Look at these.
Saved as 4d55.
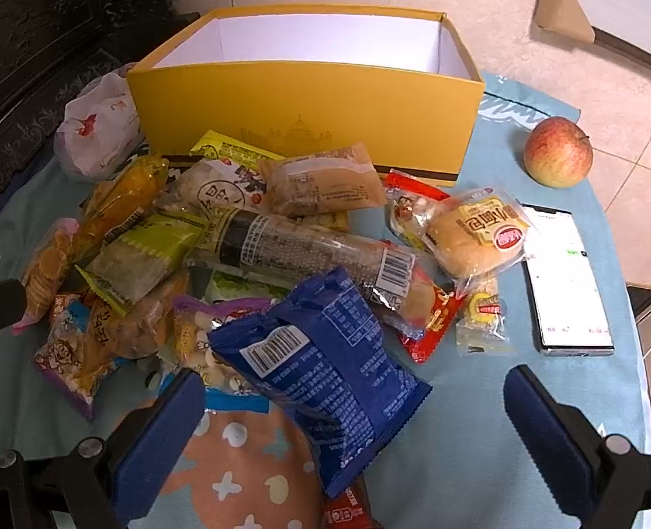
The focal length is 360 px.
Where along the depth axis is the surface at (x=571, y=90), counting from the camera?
452 millimetres
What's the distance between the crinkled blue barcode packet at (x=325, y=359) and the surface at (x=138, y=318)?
129 millimetres
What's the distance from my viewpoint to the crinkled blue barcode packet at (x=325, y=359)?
170 millimetres
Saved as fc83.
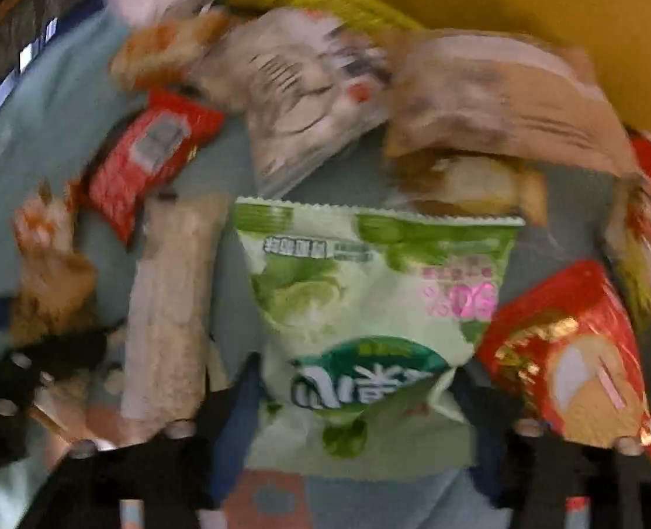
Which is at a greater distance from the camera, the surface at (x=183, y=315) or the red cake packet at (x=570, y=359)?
The surface at (x=183, y=315)
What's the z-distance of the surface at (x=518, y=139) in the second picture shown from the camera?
89 millimetres
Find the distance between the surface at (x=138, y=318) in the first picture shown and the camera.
211 millimetres
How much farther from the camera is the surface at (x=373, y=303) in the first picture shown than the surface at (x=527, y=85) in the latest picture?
138 millimetres
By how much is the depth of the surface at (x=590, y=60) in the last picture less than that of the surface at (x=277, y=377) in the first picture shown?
64 millimetres
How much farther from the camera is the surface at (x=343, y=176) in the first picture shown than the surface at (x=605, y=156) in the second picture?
184 millimetres
